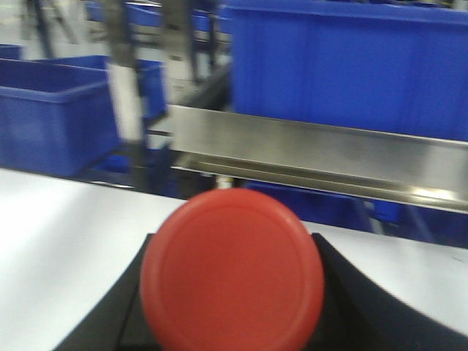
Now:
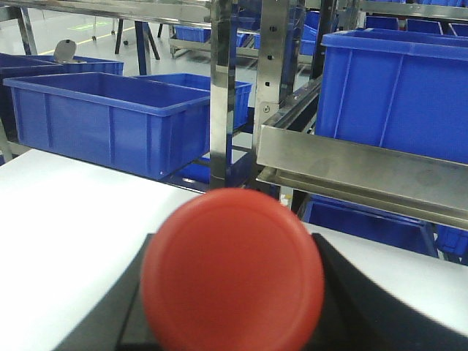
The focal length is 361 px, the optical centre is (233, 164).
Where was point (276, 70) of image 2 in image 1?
[183, 42]
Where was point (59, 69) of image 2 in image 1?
out of view
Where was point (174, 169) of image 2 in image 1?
[86, 162]
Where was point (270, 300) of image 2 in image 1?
moved
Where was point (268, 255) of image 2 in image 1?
moved
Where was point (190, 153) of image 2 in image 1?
[106, 144]
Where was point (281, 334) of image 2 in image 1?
on the gripper
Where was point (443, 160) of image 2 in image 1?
[365, 130]
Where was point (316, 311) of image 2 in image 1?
on the gripper
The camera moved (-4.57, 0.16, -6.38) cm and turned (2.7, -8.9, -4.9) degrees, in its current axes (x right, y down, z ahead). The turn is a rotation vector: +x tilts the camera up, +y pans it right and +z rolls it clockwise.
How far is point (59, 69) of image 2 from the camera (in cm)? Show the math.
In image 1: out of view, so can't triangulate
Depth ≈ 129.2 cm
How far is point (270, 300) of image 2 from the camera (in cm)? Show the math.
In image 1: it moved, so can't triangulate
Depth ≈ 8.1 cm
